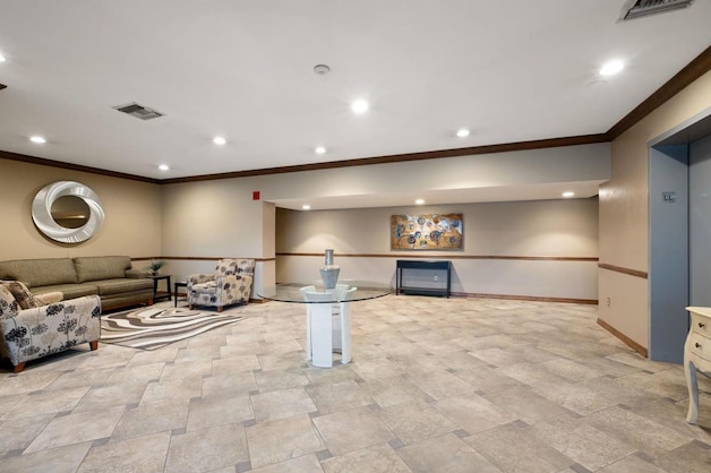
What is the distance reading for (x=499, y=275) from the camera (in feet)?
22.5

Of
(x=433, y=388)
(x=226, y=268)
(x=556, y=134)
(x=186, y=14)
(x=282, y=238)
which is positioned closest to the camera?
(x=186, y=14)

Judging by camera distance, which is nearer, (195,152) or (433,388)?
(433,388)

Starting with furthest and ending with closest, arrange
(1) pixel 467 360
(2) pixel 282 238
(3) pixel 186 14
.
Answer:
(2) pixel 282 238, (1) pixel 467 360, (3) pixel 186 14

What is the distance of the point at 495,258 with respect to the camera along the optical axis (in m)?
6.90

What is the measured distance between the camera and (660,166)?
10.9 ft

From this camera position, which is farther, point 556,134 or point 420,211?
point 420,211

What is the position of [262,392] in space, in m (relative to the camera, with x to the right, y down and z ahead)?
(-0.76, 1.27, 2.69)

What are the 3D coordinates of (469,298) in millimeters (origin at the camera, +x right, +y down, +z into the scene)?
(2386, 1298, 6935)

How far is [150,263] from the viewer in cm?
719

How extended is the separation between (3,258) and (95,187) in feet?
5.92

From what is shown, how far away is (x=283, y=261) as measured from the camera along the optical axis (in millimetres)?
8660

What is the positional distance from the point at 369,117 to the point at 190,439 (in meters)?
3.33

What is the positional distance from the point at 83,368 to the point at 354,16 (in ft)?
12.8

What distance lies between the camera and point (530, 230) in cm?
667

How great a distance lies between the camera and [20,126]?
3.93 m

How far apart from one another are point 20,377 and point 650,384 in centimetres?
555

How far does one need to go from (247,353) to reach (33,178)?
5.04 metres

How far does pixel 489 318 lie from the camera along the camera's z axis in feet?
16.9

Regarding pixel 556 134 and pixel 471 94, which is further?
pixel 556 134

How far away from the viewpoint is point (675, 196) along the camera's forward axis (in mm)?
3278

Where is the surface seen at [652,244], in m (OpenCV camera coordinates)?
(2.97, 0.09, 3.31)

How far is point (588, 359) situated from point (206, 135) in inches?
203
